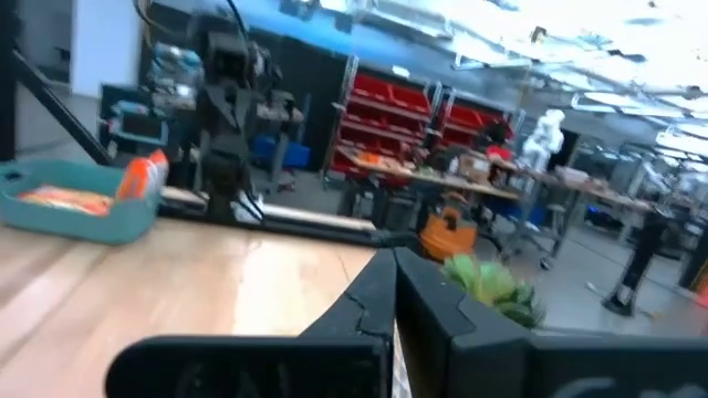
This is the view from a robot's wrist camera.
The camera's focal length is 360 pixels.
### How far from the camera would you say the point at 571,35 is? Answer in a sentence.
The range from the camera to the point at 571,35 is 451 cm.

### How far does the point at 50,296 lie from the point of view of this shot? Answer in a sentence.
Measured from the camera, the point at 50,296 is 40 cm away.

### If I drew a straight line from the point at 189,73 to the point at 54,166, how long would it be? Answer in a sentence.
In the real scene, the point at 189,73 and the point at 54,166 are separated by 224 cm, point to point.

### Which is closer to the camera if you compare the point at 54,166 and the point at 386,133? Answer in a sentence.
Looking at the point at 54,166 and the point at 386,133, what sits nearer the lens is the point at 54,166.

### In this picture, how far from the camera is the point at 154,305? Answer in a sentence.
The point at 154,305 sits 44 cm from the camera.

